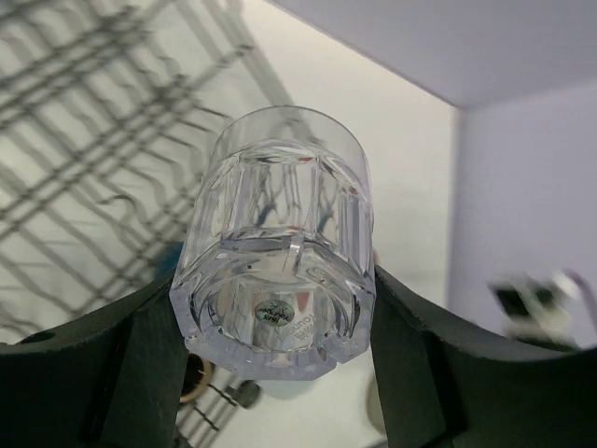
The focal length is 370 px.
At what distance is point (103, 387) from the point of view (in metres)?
0.072

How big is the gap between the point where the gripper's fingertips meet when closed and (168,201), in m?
0.320

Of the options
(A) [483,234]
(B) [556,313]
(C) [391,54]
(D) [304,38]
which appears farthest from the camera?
(A) [483,234]

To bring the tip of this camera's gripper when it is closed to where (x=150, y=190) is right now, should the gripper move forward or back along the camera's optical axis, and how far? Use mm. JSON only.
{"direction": "forward", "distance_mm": 269}

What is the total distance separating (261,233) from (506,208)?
809 millimetres

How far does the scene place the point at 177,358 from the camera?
116 millimetres

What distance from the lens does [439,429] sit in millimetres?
69

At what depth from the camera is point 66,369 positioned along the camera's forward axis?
61 mm

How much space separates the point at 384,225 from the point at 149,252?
0.423 meters

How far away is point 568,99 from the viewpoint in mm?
705

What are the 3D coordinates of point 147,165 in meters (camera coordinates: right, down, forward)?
(-0.170, -0.069, 0.415)

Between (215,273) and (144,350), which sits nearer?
(144,350)

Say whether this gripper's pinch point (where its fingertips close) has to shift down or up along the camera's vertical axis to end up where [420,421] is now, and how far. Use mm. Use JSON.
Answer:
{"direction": "down", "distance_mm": 24}

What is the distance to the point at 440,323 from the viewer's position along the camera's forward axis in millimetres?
84

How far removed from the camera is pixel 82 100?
14.69 inches

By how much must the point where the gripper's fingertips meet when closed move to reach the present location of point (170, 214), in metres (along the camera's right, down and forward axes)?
(-0.144, -0.032, 0.282)

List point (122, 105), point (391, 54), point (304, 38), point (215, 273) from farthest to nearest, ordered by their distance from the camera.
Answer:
point (391, 54) → point (304, 38) → point (122, 105) → point (215, 273)

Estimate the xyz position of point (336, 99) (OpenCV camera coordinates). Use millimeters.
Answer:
(64, -209, 600)

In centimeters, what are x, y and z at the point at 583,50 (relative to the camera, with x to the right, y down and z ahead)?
(45.6, -27.9, 57.7)

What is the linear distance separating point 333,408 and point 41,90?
590 mm

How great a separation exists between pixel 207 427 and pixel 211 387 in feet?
0.169

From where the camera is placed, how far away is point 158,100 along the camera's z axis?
16.47 inches

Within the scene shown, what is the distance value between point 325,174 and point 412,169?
64.6 cm

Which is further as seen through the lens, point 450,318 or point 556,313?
point 556,313

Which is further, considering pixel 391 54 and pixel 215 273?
pixel 391 54

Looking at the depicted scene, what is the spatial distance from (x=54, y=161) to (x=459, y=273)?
807 mm

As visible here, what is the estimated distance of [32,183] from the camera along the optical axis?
0.349 metres
